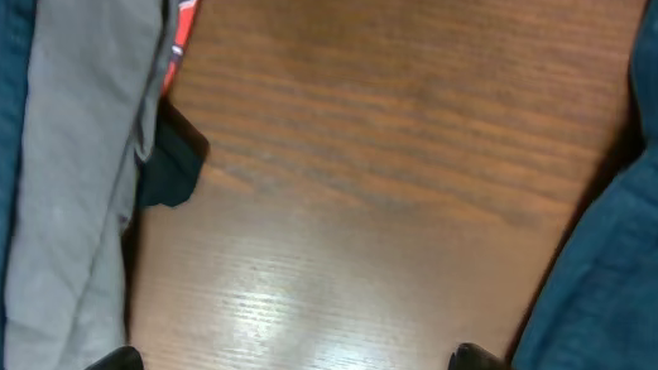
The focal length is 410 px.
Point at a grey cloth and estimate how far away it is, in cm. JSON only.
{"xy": [101, 38], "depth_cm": 21.8}
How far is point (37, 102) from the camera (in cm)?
22.0
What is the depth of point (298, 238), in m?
0.271
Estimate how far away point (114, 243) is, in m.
0.242
